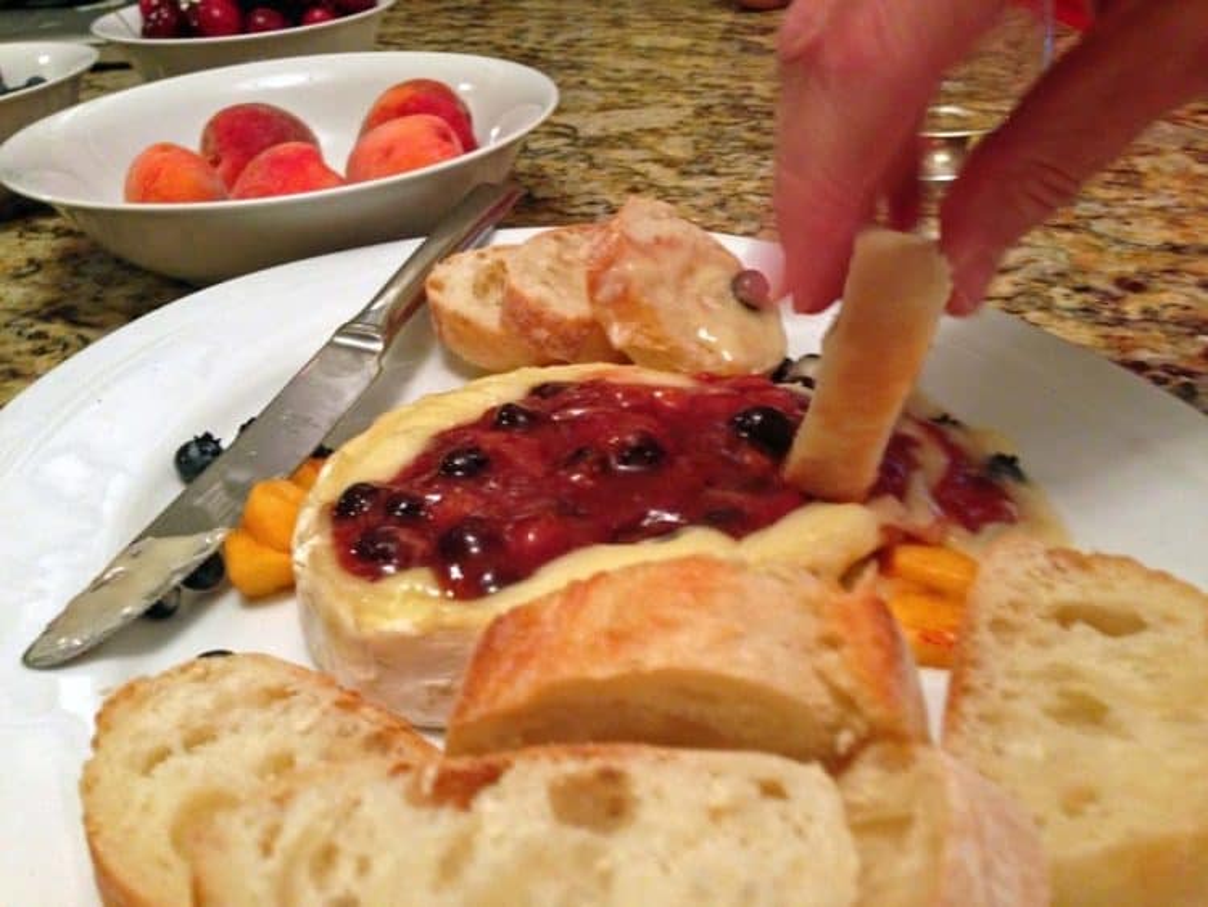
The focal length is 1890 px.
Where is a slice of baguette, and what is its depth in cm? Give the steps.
Location: (693, 666)
Edges: (467, 672), (912, 662)
Size in pixels = √((912 − 467)² + (672 − 662)²) = 445 px
True size ≈ 7.7 cm
Depth = focal length × true size / size in pixels = 1890 × 7.7 / 445 = 32.7 cm
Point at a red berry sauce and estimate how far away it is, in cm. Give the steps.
Location: (583, 479)
Edges: (332, 527), (960, 455)
Size in pixels = √((960 − 332)² + (527 − 455)²) = 632 px
True size ≈ 13.8 cm
Depth = focal length × true size / size in pixels = 1890 × 13.8 / 632 = 41.3 cm
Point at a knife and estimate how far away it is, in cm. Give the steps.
Location: (263, 445)
Edges: (55, 662), (514, 184)
Size in pixels = √((514 − 55)² + (662 − 184)²) = 663 px
True size ≈ 15.6 cm
Depth = focal length × true size / size in pixels = 1890 × 15.6 / 663 = 44.5 cm
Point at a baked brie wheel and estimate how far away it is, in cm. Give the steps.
Location: (438, 625)
Edges: (298, 582), (786, 447)
Size in pixels = √((786 − 298)² + (582 − 447)²) = 506 px
True size ≈ 10.8 cm
Depth = focal length × true size / size in pixels = 1890 × 10.8 / 506 = 40.3 cm
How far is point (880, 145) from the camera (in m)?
0.34
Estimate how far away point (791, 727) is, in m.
0.32
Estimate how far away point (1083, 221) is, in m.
0.58
